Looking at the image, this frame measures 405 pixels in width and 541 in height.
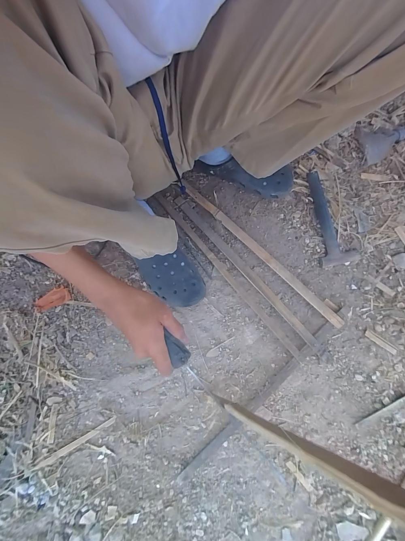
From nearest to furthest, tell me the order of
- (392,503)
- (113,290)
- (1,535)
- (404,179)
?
(392,503) < (113,290) < (1,535) < (404,179)

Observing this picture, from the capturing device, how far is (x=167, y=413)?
0.508 metres

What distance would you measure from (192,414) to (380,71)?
0.594 metres

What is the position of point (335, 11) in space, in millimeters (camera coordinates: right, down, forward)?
(114, -220, 202)

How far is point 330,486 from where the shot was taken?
48.7 cm

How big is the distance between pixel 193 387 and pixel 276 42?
0.565 metres

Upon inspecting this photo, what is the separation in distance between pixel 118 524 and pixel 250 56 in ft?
2.538

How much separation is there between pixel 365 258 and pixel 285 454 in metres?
0.470

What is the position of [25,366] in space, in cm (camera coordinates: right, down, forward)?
(-39.0, 21.2, 52.4)

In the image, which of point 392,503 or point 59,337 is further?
point 59,337

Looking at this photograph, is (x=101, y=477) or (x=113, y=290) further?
(x=101, y=477)

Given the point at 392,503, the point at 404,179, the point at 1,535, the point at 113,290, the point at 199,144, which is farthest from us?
the point at 404,179

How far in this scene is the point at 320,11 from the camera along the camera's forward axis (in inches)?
8.24

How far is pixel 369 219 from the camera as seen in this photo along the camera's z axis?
0.577 metres

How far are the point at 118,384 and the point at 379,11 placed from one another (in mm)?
644

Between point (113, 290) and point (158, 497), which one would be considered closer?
point (113, 290)

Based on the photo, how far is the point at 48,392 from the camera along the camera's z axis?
0.486 m

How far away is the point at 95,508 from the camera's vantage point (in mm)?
458

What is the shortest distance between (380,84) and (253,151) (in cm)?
25.5

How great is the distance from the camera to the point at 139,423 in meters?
0.500

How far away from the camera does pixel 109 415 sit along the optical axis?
0.503 m

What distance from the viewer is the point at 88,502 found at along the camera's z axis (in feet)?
1.509

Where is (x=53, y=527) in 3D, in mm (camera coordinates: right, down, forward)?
(-289, 500, 461)
